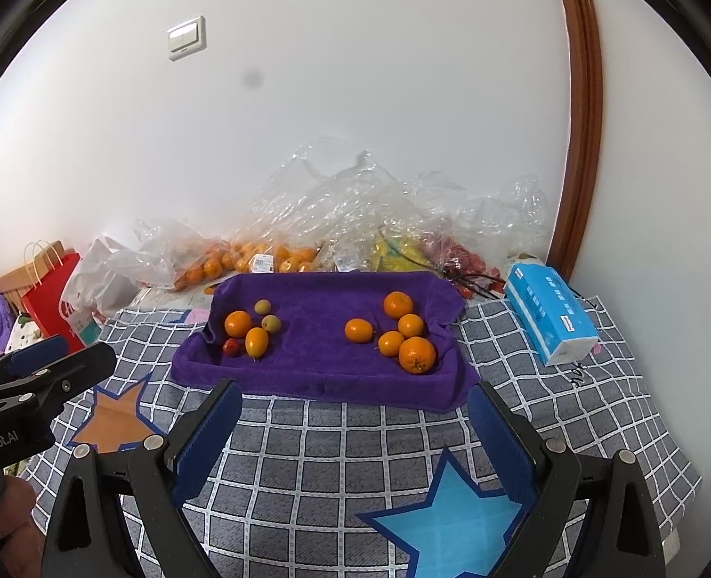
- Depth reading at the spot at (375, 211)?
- 47.6 centimetres
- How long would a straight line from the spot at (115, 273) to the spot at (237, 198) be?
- 36.1 centimetres
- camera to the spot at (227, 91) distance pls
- 42.3 centimetres
